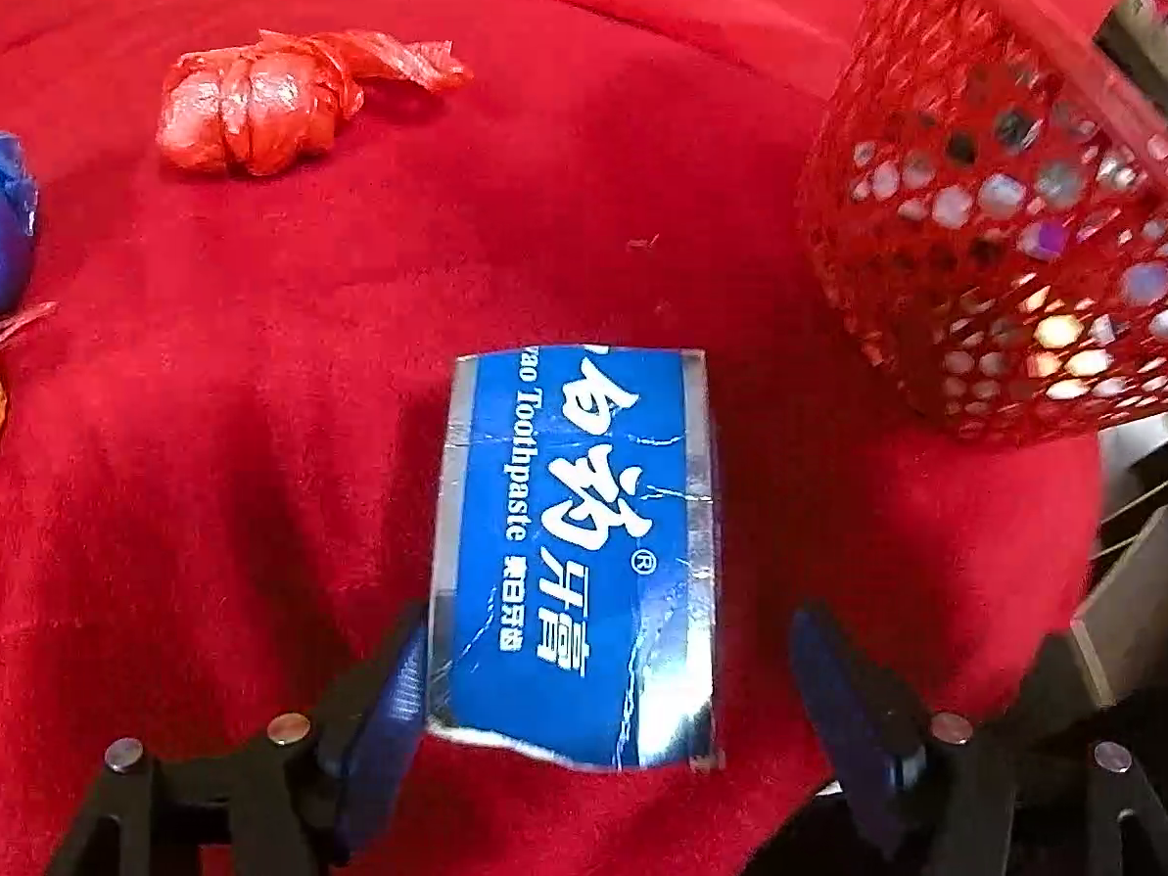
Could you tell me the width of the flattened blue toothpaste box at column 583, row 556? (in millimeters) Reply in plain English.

From the image, the width of the flattened blue toothpaste box at column 583, row 556 is estimated at 55 millimeters.

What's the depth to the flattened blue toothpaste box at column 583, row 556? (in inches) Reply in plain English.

Relative to the camera, the flattened blue toothpaste box at column 583, row 556 sits at a depth of 4.4 inches.

